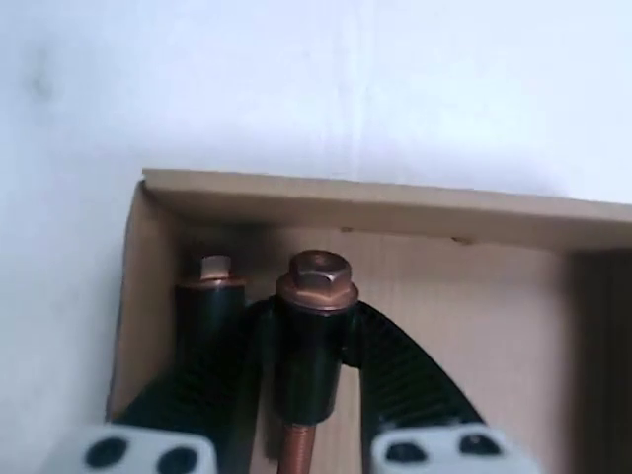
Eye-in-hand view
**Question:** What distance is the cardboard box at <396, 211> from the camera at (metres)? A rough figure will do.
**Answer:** 0.12 m

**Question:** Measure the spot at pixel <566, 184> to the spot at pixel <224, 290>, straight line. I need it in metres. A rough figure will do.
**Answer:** 0.13 m

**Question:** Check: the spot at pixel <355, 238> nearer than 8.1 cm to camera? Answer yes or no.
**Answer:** No

